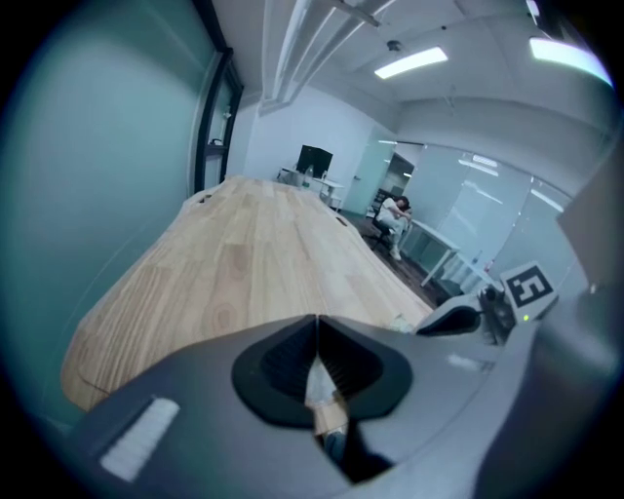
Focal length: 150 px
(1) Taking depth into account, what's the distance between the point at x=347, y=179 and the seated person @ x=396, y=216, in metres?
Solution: 1.78
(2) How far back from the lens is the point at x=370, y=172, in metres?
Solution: 3.75
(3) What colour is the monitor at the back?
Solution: Black
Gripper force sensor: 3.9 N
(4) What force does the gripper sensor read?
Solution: The gripper force sensor reads 3.9 N.
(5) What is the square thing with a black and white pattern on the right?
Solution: It is a printed square marker, like a fiducial tag.
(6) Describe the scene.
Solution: A gripper is held over one end of a long wooden table in an office-like room with glass walls. Someone is sitting on a chair by a white desk in the background, and a dark monitor stands on another desk at the far end. Bright lights hang from the ceiling.
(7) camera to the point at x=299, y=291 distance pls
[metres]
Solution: 0.30
